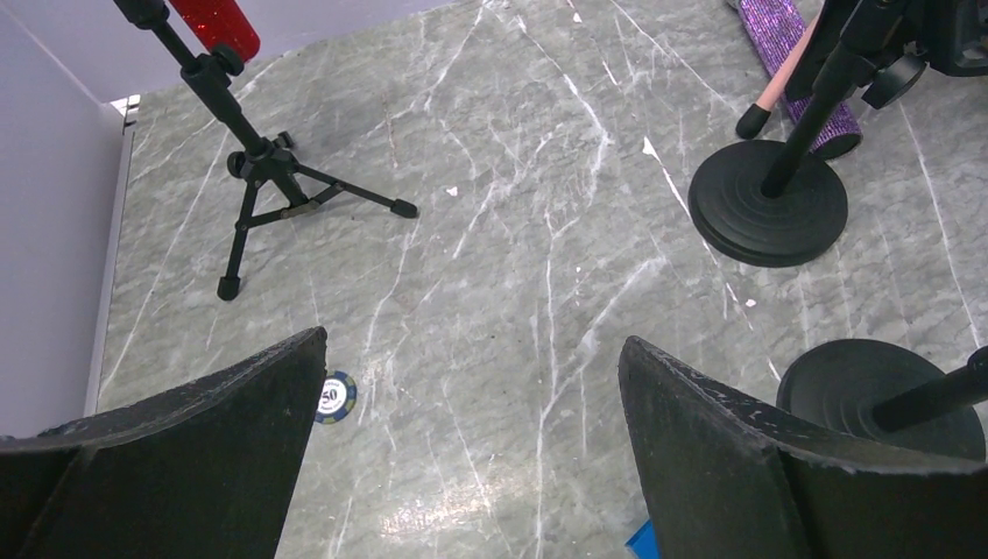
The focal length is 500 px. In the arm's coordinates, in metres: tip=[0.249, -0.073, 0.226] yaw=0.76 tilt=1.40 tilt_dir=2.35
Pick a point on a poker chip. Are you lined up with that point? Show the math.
Poker chip: at (338, 401)
Going straight down, the gripper lands at: (524, 465)
Gap right in the picture ≈ -0.138 m
Gap up in the picture ≈ 0.048 m
Picture right, in the arm's axes = (cos(yaw), sin(yaw)) = (cos(0.76), sin(0.76)) = (0.725, 0.689)
Picture up, in the arm's axes = (-sin(yaw), cos(yaw)) = (-0.689, 0.725)
Move = gap right · picture right + gap up · picture up = -0.138 · (0.725, 0.689) + 0.048 · (-0.689, 0.725) = (-0.133, -0.060) m
Target = tip + move = (0.249, -0.073) + (-0.133, -0.060) = (0.116, -0.133) m
Distance to move = √((-0.133)² + (-0.060)²) = 0.146 m
Lined up (within 0.02 m)? 0.146 ≥ 0.02, so no
